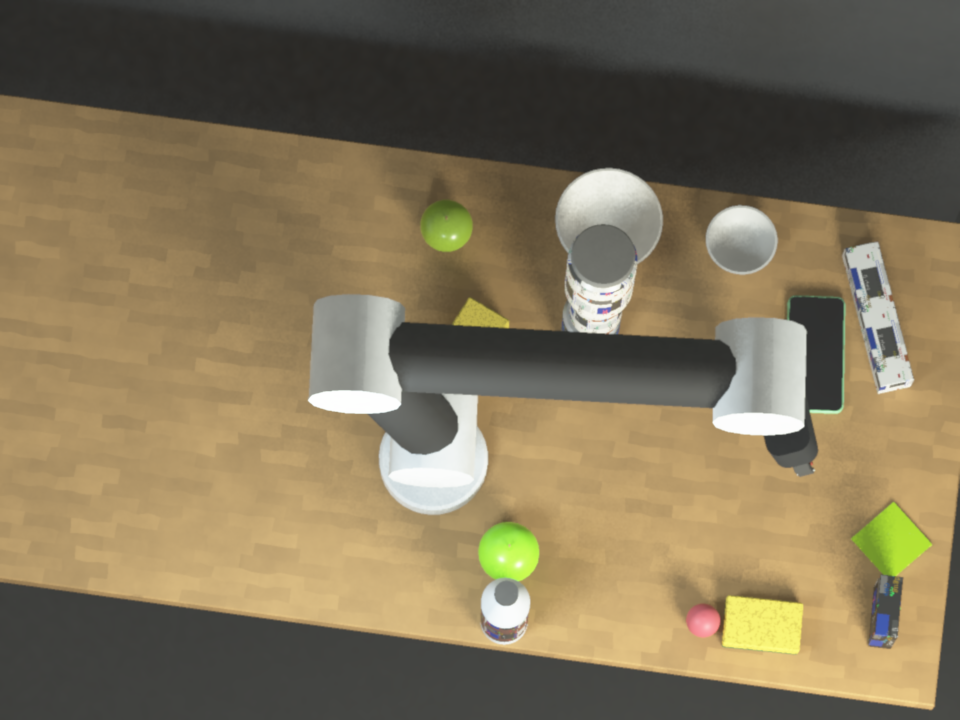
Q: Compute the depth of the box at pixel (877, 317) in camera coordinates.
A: Its depth is about 519 cm.
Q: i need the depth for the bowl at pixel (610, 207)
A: It's 526 cm away.
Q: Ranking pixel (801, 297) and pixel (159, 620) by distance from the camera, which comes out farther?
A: That's pixel (159, 620).
